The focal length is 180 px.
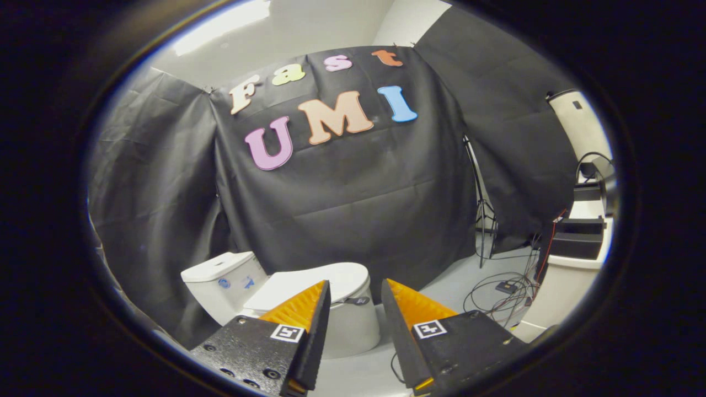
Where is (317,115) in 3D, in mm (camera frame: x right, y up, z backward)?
(-217, 535, -838)

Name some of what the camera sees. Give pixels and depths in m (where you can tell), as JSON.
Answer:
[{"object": "white desk", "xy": [563, 275]}, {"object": "toilet lid", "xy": [341, 277], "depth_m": 0.455}, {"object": "thin stand", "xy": [482, 215], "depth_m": 1.054}, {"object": "cistern", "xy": [223, 275], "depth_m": 0.325}]

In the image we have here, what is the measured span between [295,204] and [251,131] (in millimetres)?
587

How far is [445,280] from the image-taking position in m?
0.834

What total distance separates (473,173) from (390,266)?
34.14 inches

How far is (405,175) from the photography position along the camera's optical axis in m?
0.856

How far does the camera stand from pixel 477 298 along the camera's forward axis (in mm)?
556

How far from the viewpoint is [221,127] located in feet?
2.681

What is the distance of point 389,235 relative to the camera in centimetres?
85.4

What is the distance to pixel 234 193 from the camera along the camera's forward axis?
2.657 ft

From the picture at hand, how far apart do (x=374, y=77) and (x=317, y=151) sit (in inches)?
27.62

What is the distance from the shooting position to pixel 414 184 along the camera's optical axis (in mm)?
856

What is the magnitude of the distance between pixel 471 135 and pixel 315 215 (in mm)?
1122

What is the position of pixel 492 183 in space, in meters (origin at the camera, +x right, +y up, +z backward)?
(0.886, 0.134, -0.915)

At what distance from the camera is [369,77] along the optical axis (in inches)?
33.86
